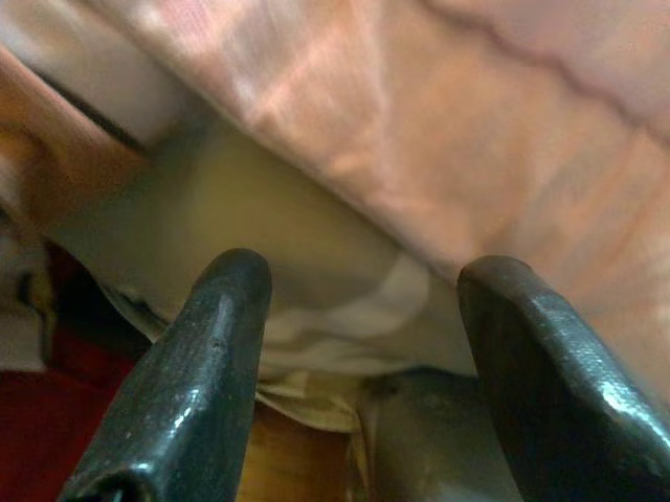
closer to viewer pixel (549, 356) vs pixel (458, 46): pixel (549, 356)
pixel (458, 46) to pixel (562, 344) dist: 2.5 inches
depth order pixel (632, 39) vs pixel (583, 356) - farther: pixel (632, 39)
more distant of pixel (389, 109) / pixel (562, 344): pixel (389, 109)
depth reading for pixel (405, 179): 3.8 inches
